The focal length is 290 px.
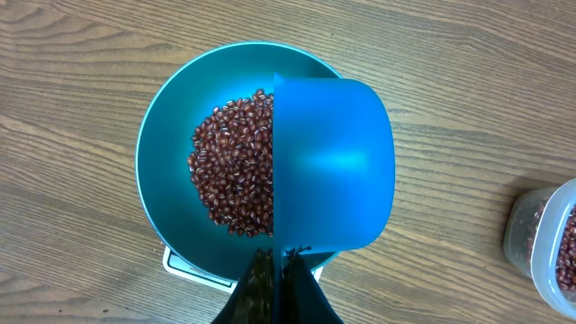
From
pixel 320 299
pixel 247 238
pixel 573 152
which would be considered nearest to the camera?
pixel 320 299

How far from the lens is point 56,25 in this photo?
1.009ft

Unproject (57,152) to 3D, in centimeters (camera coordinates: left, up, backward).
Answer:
(24.2, 0.8, -30.7)

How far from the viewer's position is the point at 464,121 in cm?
29.5

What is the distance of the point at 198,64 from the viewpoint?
20.2 centimetres

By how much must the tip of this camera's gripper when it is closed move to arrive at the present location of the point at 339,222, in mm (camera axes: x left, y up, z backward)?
(-18, 15, 0)

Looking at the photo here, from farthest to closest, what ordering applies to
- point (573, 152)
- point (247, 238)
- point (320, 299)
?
point (573, 152) → point (247, 238) → point (320, 299)

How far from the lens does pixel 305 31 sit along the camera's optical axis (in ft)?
0.985

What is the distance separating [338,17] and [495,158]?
0.215 m

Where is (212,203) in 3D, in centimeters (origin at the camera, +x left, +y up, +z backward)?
(6.1, -3.7, -24.7)

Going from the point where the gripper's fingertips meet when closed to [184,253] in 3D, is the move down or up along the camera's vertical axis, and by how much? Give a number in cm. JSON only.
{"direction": "down", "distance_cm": 3.0}

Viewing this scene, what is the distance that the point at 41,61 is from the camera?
30.8 centimetres

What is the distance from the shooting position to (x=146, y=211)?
0.655 feet

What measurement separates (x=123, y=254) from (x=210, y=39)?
9.57 inches

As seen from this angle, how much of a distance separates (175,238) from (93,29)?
252 mm

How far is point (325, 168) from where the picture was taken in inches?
3.63

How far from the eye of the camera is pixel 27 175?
12.13 inches

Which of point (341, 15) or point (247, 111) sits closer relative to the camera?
point (247, 111)

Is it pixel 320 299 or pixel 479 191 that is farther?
pixel 479 191

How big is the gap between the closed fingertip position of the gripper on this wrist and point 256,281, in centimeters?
2.6

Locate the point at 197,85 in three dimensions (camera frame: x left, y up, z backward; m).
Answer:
(0.067, 0.057, -0.221)

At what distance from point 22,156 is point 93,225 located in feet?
0.349

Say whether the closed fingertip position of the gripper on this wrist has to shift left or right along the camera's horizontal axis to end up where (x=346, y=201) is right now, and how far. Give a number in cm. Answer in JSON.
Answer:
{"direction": "right", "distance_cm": 2.0}

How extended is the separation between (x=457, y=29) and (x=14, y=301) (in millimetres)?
544

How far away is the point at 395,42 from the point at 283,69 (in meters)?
0.144

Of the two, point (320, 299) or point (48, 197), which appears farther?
point (48, 197)

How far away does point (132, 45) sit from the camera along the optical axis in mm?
305
